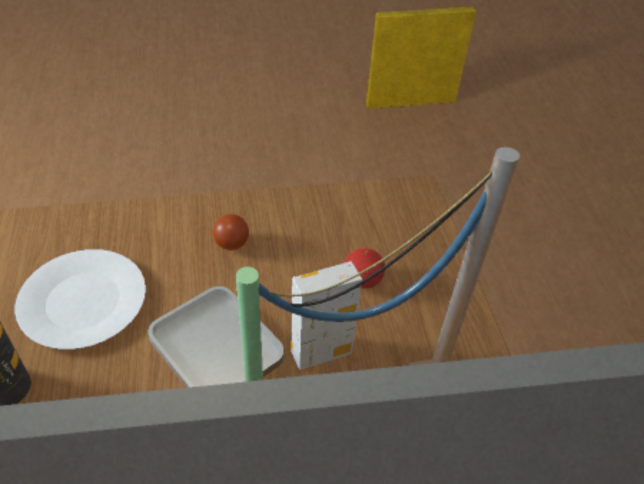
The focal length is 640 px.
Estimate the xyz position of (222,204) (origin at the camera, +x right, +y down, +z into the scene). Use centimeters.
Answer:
(-19.9, -7.5, 126.2)

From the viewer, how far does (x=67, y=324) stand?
1.03 meters

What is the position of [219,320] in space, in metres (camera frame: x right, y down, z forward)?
(-0.173, 0.131, 1.058)

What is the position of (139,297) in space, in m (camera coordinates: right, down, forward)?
(-0.313, 0.094, 1.069)

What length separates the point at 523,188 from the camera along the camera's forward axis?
2.65m

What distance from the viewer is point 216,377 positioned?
980 mm

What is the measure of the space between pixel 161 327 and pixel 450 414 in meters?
0.77

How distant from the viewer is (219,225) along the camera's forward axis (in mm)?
1134

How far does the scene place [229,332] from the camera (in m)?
1.04

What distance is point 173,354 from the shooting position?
100.5 cm

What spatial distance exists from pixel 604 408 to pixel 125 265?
90.5 centimetres

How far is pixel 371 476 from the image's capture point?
15.74 inches

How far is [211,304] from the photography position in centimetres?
108.0

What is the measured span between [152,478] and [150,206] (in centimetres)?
94.3

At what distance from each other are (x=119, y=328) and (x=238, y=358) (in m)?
0.20

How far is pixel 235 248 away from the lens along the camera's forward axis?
114.9 cm
